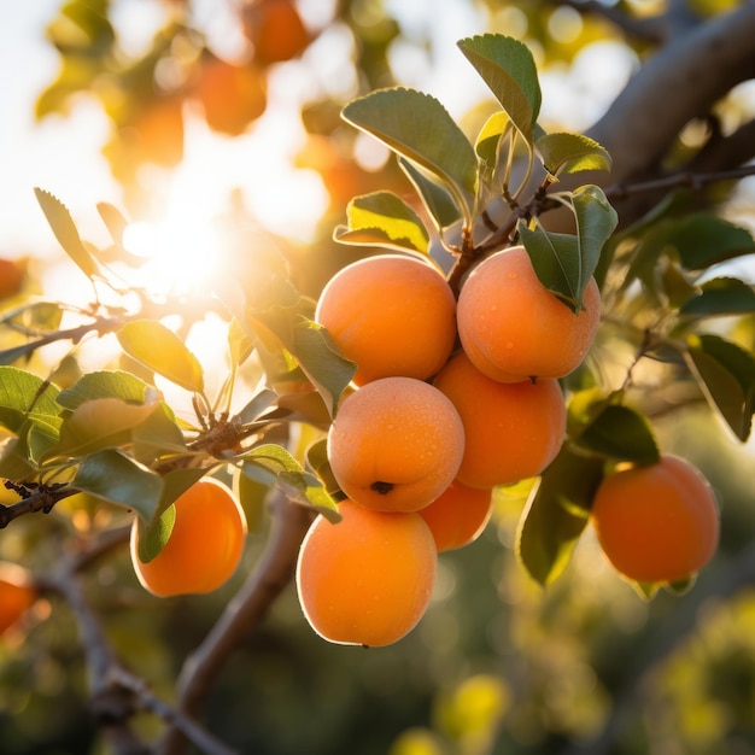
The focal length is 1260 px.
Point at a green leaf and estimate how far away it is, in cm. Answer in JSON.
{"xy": [557, 514], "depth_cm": 50.9}
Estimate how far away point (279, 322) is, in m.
0.395
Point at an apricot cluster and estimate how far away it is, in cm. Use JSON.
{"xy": [431, 425], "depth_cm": 39.7}
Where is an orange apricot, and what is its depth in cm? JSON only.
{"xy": [366, 575], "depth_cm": 40.4}
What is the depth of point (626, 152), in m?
0.586
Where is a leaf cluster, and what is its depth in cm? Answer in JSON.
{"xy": [483, 176], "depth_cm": 43.9}
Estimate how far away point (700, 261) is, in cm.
52.6
